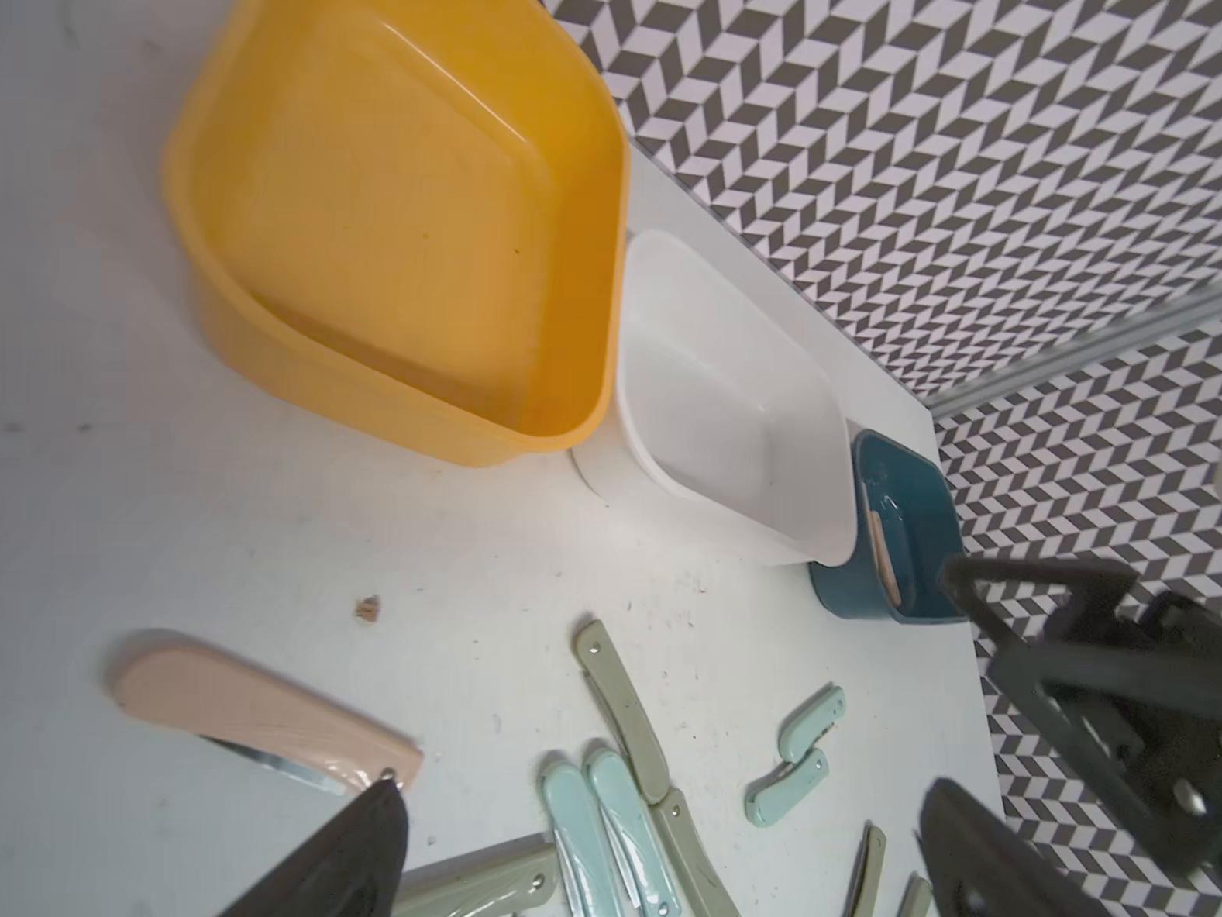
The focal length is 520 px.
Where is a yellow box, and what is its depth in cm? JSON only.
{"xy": [397, 153], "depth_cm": 28.0}
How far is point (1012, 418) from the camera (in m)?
0.83
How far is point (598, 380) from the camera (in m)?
0.26
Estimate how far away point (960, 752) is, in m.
0.62
